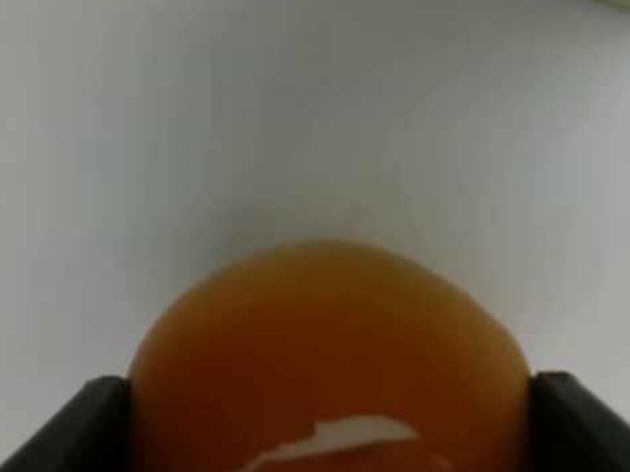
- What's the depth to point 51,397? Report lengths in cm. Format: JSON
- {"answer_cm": 16.7}
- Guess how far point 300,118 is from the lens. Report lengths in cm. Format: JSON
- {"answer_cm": 15.1}
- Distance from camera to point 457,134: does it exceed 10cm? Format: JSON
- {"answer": true}
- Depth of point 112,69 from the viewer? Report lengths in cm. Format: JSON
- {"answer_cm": 15.0}
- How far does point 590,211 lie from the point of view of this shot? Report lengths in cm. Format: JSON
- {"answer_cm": 15.2}
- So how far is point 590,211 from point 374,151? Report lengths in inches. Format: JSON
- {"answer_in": 1.6}
